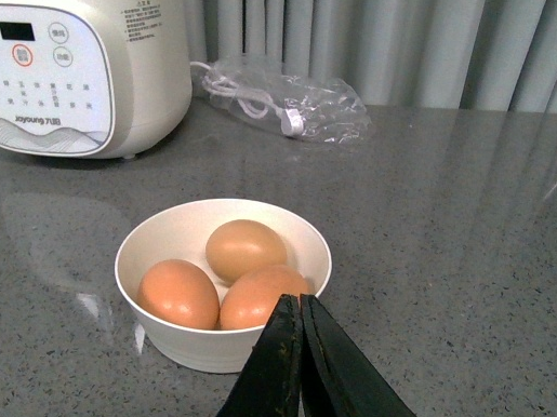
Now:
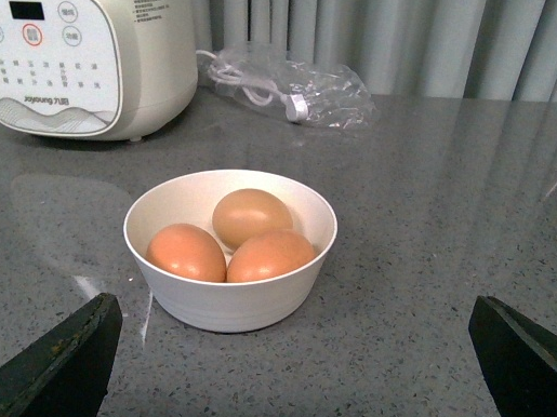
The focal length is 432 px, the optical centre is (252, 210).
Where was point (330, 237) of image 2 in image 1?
[325, 273]
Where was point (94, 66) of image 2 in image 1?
[86, 87]
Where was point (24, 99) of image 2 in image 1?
[15, 119]
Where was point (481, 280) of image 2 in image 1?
[477, 311]
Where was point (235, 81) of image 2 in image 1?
[230, 93]
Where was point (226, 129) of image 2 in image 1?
[221, 144]
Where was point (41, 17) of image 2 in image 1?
[31, 38]
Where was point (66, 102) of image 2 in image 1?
[58, 122]
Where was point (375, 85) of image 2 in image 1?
[371, 95]
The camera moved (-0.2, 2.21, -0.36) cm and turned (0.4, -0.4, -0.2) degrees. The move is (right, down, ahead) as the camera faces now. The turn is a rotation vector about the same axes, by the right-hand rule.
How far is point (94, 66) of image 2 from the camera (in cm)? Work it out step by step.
Match in image 1: (86, 87)
Lens distortion: small
Without the rotation = (86, 87) rotated by (-0.4, 0.4, 0.2) degrees = (90, 90)
Parallax in y = 90 - 66 = 24 px
Pixels from centre = 90 - 210 = -120 px
Depth = (focal length * move down - pixels from centre * move ahead) / parallax = (432 * 2.21 - (-120) * (-0.36)) / 24 = (954.72 - 43.2) / 24 = 911.52 / 24 = 38.0 cm
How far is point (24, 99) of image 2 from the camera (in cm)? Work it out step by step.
Match in image 1: (15, 119)
Lens distortion: small
Without the rotation = (15, 119) rotated by (-0.4, 0.4, 0.2) degrees = (20, 122)
Parallax in y = 122 - 99 = 23 px
Pixels from centre = 122 - 210 = -88 px
Depth = (focal length * move down - pixels from centre * move ahead) / parallax = (432 * 2.21 - (-88) * (-0.36)) / 23 = (954.72 - 31.68) / 23 = 923.04 / 23 = 40.1 cm
